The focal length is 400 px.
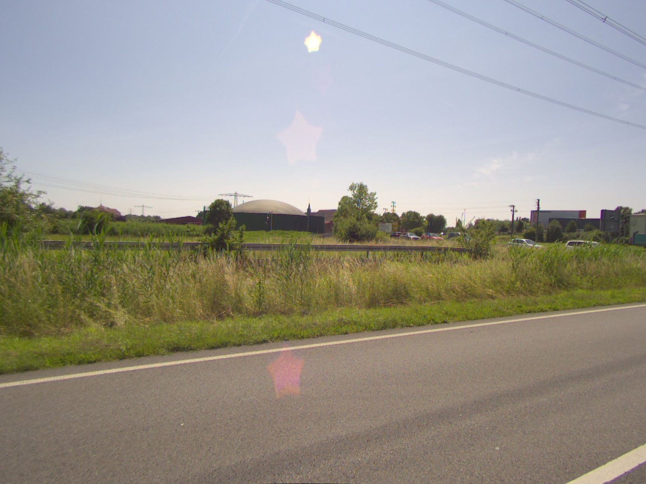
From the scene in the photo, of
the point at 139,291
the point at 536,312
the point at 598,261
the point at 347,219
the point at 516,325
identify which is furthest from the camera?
the point at 347,219

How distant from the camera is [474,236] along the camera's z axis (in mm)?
25466

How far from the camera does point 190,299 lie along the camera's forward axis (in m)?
7.60

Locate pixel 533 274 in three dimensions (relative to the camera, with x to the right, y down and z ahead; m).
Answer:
(7.48, 1.12, 14.40)

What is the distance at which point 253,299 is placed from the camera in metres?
8.27

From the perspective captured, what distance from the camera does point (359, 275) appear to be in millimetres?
10042

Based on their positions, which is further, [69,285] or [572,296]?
[572,296]

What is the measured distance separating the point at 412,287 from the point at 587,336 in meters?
4.45

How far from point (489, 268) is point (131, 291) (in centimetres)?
1048

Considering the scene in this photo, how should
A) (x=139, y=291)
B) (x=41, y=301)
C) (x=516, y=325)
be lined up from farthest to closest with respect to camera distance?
(x=139, y=291) → (x=516, y=325) → (x=41, y=301)

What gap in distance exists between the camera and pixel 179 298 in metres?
7.63

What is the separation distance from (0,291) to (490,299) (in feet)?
32.3

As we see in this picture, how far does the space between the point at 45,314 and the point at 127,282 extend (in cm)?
138

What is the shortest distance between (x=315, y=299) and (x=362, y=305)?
3.81 feet

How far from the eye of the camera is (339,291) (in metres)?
9.66

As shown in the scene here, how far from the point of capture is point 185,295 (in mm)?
7627

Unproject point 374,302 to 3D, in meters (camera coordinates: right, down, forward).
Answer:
(1.23, 1.37, 9.46)

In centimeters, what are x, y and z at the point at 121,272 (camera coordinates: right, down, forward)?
(-431, 61, 834)

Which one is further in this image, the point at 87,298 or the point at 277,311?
the point at 277,311

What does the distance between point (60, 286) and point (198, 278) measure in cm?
282

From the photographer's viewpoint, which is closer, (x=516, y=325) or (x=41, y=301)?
(x=41, y=301)

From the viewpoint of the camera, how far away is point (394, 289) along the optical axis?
33.8 feet

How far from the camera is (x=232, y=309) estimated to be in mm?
7776
